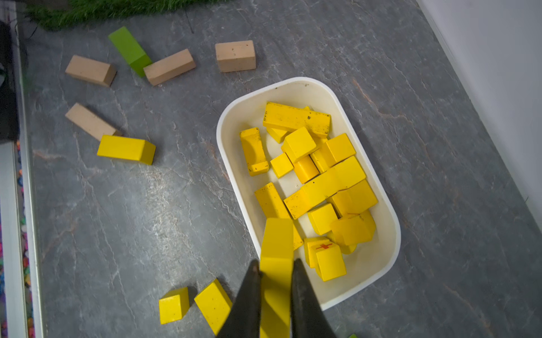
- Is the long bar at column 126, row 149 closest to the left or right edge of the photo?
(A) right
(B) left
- (B) left
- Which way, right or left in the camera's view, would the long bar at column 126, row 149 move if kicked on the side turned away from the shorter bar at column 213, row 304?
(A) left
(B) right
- (B) right
